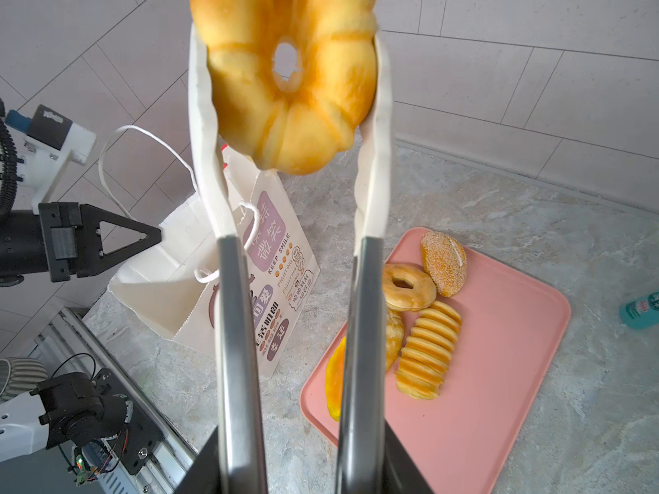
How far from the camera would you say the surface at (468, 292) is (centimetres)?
Looks like 48.8 centimeters.
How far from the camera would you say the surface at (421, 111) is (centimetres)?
Looks like 62.0 centimeters.
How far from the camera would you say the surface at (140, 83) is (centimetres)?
Looks like 58.8 centimeters.
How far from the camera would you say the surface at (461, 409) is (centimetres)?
Looks like 41.0 centimeters.
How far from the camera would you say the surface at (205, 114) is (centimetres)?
Looks like 8.5 centimeters.
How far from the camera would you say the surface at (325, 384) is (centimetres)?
Looks like 42.6 centimeters.
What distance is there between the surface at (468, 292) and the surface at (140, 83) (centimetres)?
76.6 centimeters or so.
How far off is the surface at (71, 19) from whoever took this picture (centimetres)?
I'd say 46.8 centimeters.
